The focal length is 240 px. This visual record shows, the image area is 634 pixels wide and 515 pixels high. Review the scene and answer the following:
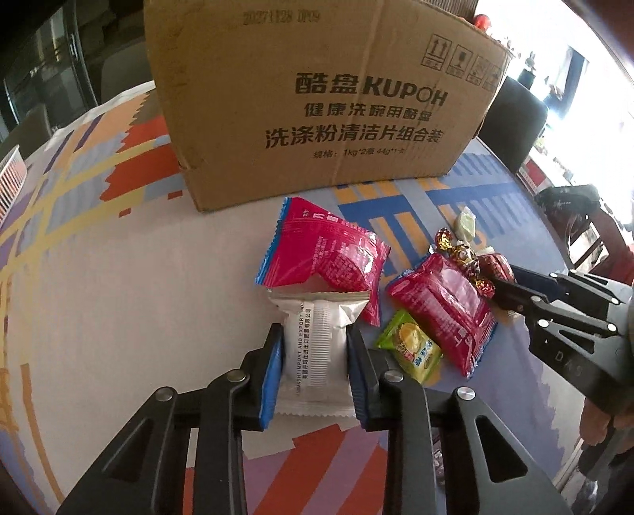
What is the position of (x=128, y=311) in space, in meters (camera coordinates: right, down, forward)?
(-0.120, 0.027, 0.122)

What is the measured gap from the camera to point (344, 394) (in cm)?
10.0

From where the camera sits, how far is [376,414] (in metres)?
0.064

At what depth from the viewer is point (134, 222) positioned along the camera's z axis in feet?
0.499

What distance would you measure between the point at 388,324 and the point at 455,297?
46 mm

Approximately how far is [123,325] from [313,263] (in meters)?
0.128

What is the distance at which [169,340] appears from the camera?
0.120 metres

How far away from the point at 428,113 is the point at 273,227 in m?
0.134

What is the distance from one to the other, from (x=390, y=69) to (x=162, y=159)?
8.29 inches

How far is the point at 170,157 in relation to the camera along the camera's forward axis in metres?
0.188

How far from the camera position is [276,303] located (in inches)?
4.55

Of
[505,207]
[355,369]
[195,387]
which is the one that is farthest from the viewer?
[505,207]

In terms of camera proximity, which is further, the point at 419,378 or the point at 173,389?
the point at 419,378

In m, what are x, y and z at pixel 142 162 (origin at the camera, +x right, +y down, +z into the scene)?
(-0.175, -0.109, 0.184)

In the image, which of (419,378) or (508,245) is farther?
(508,245)

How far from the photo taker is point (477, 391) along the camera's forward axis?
120 mm

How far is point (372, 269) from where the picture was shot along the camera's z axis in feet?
0.409
